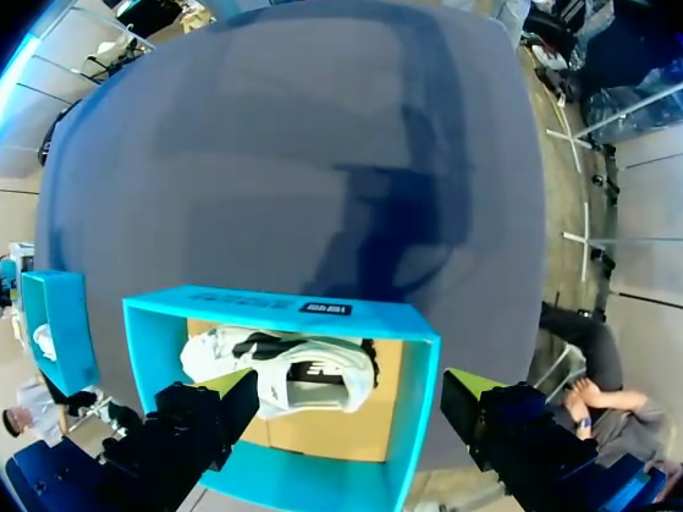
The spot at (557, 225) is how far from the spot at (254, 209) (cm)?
144.0cm
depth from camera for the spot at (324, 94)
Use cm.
35.9cm
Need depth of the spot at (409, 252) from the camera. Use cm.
34.9cm
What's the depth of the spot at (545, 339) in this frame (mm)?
1051mm
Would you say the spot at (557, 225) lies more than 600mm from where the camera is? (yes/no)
Yes
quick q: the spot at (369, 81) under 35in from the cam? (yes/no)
Yes
